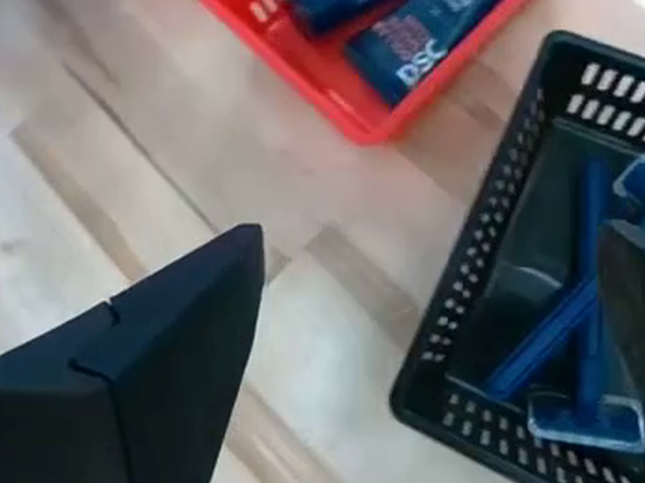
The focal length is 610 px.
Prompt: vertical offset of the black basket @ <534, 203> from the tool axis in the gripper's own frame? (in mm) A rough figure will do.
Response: down by 58

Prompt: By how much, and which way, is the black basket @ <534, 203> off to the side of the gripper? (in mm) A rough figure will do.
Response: right by 54

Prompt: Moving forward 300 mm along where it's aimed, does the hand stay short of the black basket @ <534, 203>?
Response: No.

